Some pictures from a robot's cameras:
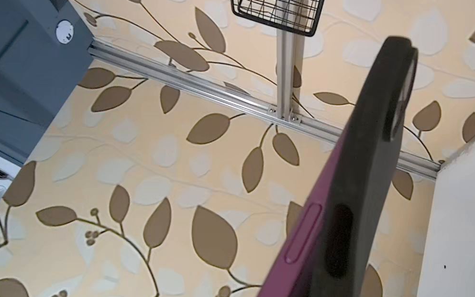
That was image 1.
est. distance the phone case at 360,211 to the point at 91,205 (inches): 33.8
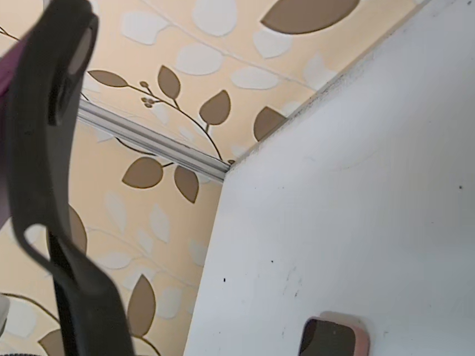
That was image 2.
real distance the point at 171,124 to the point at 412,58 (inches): 18.7
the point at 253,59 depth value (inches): 23.6
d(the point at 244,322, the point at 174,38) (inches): 16.0
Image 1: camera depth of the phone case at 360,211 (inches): 2.7
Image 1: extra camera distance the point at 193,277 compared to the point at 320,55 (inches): 4.7
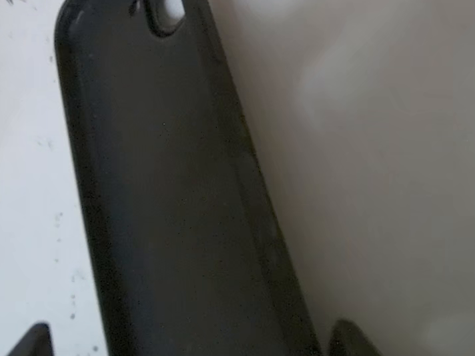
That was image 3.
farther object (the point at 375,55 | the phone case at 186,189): phone case at 186,189
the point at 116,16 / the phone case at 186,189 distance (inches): 2.6
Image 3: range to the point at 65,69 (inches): 6.5
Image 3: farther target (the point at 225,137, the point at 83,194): point at 83,194
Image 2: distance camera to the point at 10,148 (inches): 2.8
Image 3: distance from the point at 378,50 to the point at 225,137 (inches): 1.6
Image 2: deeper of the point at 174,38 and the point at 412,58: point at 174,38
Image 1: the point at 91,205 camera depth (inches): 33.3
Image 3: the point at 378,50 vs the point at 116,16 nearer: point at 378,50
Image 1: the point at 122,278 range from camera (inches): 30.3
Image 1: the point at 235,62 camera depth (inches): 31.1
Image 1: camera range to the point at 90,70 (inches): 39.3
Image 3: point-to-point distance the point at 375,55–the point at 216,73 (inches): 1.6
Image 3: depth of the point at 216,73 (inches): 4.6
